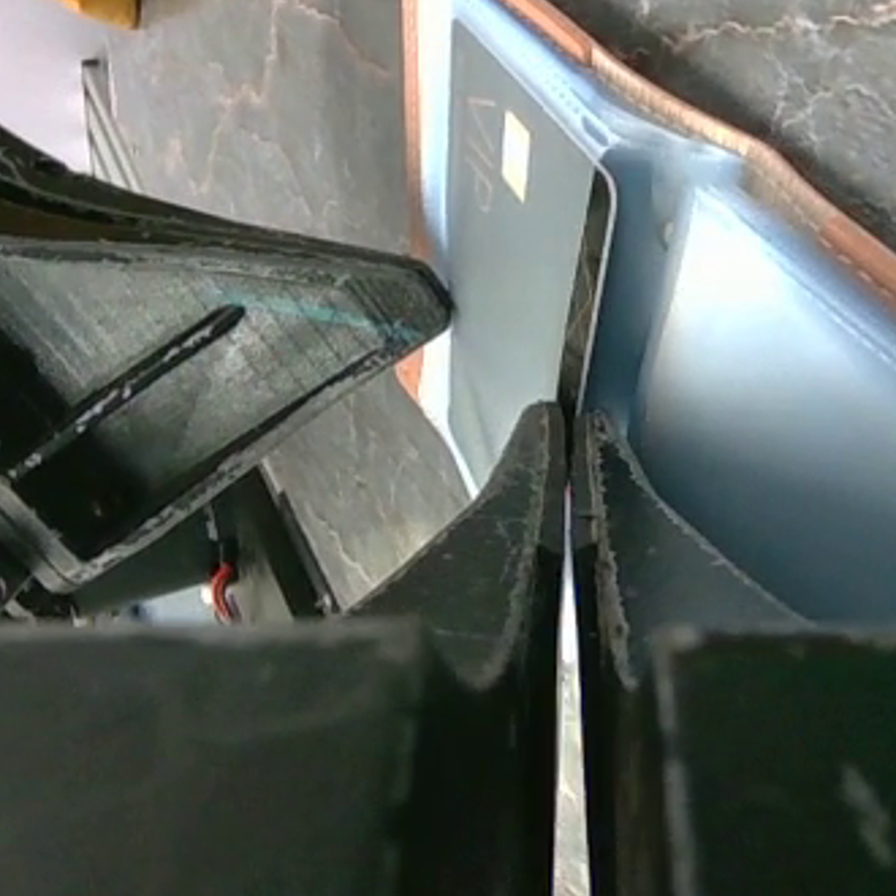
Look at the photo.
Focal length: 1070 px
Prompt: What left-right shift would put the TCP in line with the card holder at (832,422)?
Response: right 2.8 cm

